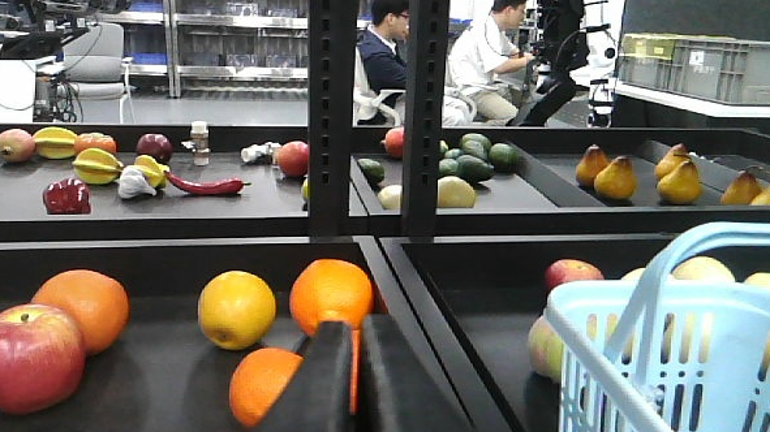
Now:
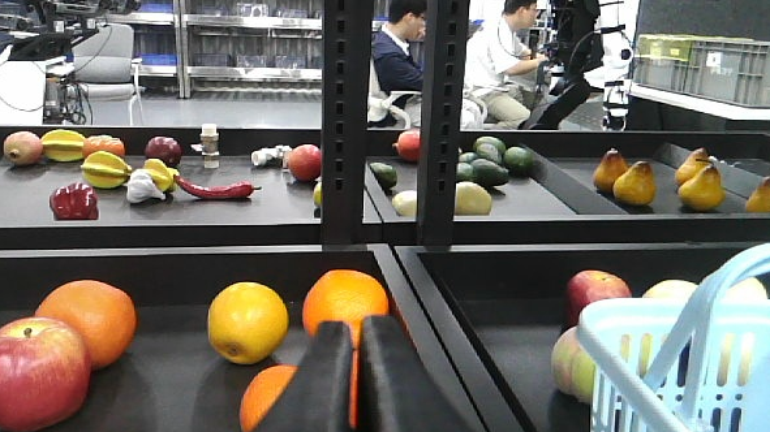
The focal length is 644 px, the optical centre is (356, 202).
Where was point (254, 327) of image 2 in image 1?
[243, 314]
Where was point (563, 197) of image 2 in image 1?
[545, 191]
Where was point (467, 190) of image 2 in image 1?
[451, 184]
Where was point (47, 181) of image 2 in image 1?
[39, 177]
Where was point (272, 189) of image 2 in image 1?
[262, 184]
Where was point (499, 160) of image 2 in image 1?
[484, 156]
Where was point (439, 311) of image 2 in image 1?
[421, 298]
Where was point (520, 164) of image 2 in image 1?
[505, 160]
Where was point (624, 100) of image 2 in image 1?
[609, 98]
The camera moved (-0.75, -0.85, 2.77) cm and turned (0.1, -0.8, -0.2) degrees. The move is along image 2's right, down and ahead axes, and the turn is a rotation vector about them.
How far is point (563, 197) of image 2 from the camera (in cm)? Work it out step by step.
In image 1: (545, 191)
Lens distortion: small
Corrected for the turn = (545, 191) rotated by (-0.1, 0.8, 0.2) degrees = (555, 193)
Shift in x = 555 - 563 = -8 px, too small to triangulate
Depth by eye ~ 130.8 cm
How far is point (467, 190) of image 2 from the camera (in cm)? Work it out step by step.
In image 1: (451, 184)
Lens distortion: small
Corrected for the turn = (451, 184) rotated by (-0.1, 0.8, 0.2) degrees = (460, 185)
Shift in x = 460 - 467 = -7 px, too small to triangulate
Depth by eye ~ 110.0 cm
